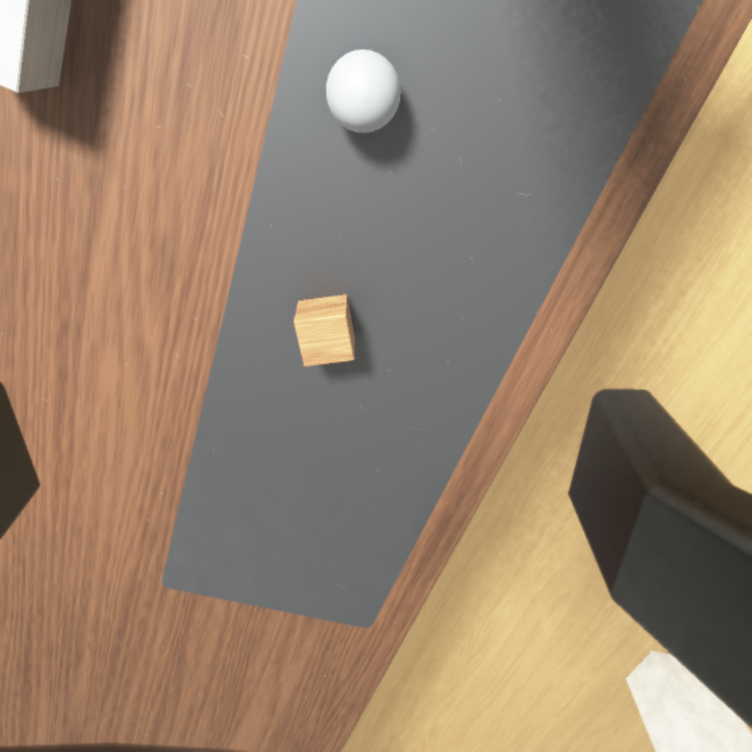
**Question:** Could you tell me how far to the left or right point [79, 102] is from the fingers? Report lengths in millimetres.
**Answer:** 157 mm left

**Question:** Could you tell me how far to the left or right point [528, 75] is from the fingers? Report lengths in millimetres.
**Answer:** 96 mm right

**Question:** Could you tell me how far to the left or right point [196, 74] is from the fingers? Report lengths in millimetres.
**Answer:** 89 mm left

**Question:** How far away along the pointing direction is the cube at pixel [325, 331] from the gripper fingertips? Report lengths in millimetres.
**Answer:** around 260 mm

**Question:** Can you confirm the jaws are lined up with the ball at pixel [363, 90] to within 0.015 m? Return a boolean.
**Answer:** false

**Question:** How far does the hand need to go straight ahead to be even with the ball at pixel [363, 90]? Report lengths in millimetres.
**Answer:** around 256 mm

